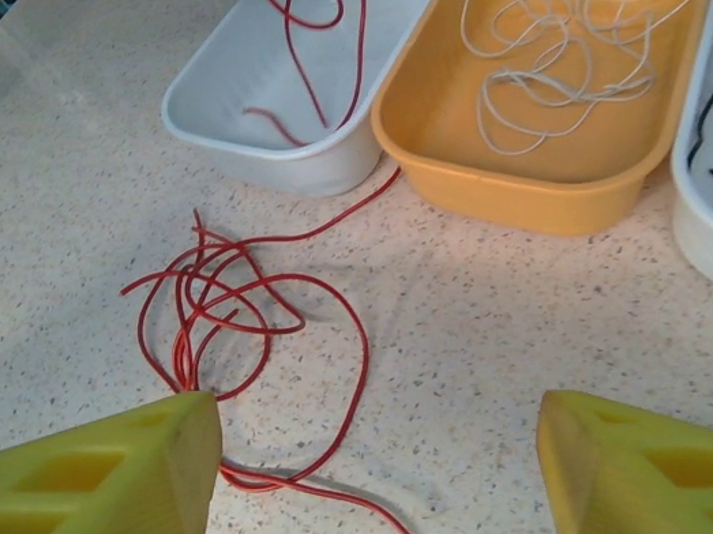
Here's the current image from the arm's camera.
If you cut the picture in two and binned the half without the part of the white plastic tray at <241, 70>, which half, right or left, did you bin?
right
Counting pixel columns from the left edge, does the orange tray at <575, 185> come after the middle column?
yes
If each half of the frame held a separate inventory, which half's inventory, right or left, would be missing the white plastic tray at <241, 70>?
right
